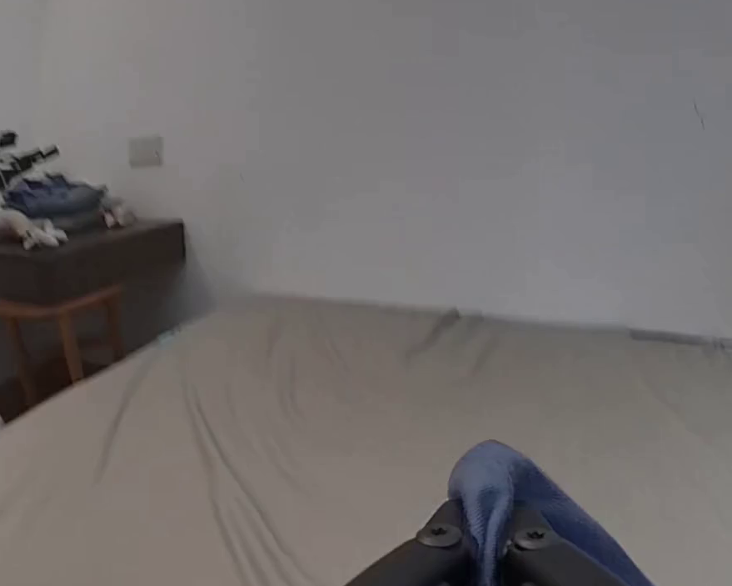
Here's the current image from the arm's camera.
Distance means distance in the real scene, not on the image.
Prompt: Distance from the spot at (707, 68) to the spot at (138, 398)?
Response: In the real scene, the spot at (138, 398) and the spot at (707, 68) are separated by 1.599 meters, point to point.

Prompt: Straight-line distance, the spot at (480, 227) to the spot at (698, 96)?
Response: A string stretched from the spot at (480, 227) to the spot at (698, 96) would measure 0.730 meters.

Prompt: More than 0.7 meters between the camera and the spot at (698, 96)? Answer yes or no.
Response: yes

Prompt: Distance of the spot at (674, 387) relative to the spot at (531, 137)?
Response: The estimated distance from the spot at (674, 387) to the spot at (531, 137) is 0.752 meters.

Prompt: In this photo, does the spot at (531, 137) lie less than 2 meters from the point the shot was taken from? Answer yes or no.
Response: yes

